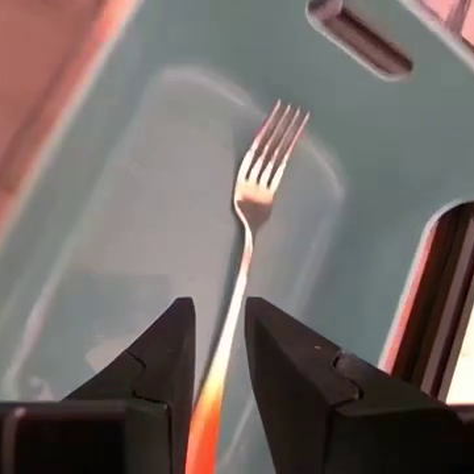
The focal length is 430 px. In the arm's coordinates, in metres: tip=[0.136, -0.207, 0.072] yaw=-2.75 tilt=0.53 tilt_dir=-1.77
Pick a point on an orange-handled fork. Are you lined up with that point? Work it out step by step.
Orange-handled fork: pixel (254, 211)
Spot straight below the gripper: (151, 295)
Gap right in the picture ~ 0.049 m
Gap up in the picture ~ 0.039 m
Picture right, in the arm's axes = (cos(yaw), sin(yaw)) = (cos(-2.75), sin(-2.75)) = (-0.924, -0.382)
Picture up, in the arm's axes = (-sin(yaw), cos(yaw)) = (0.382, -0.924)
Move = gap right * picture right + gap up * picture up = 0.049 * (-0.924, -0.382) + 0.039 * (0.382, -0.924) = (-0.030, -0.055) m
Goal = tip + move = (0.136, -0.207) + (-0.030, -0.055) = (0.106, -0.262) m
Length of the move = sqrt((-0.030)**2 + (-0.055)**2) = 0.063 m
Lined up (within 0.02 m)? 0.063 >= 0.02, so no
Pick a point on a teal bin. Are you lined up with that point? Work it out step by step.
Teal bin: pixel (399, 158)
Spot straight below the gripper: (151, 295)
Gap right in the picture ~ 0.107 m
Gap up in the picture ~ 0.062 m
Picture right, in the arm's axes = (cos(yaw), sin(yaw)) = (cos(-2.75), sin(-2.75)) = (-0.924, -0.382)
Picture up, in the arm's axes = (-sin(yaw), cos(yaw)) = (0.382, -0.924)
Move = gap right * picture right + gap up * picture up = 0.107 * (-0.924, -0.382) + 0.062 * (0.382, -0.924) = (-0.075, -0.098) m
Goal = tip + move = (0.136, -0.207) + (-0.075, -0.098) = (0.061, -0.305) m
Length of the move = sqrt((-0.075)**2 + (-0.098)**2) = 0.123 m
Lined up (within 0.02 m)? 0.123 >= 0.02, so no
